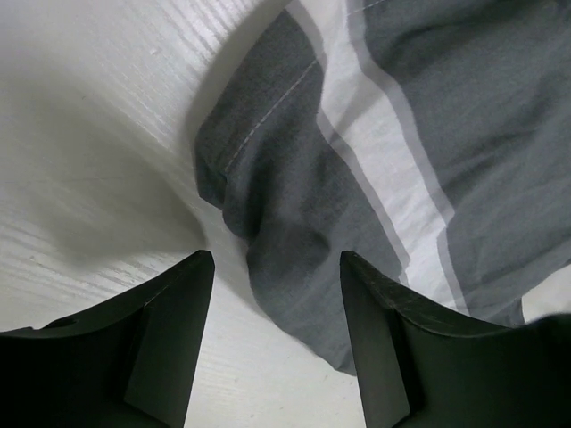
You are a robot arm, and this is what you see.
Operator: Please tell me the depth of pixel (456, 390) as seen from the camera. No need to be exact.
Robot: I'd estimate 5 centimeters.
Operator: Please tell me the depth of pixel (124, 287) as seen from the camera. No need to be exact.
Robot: I'd estimate 14 centimeters.
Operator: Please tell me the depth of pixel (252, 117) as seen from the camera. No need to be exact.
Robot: I'd estimate 12 centimeters.
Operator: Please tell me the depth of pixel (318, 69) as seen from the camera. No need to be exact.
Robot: I'd estimate 12 centimeters.
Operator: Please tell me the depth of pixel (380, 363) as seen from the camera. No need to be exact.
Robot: I'd estimate 9 centimeters.
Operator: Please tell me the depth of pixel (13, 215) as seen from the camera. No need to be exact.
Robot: I'd estimate 11 centimeters.
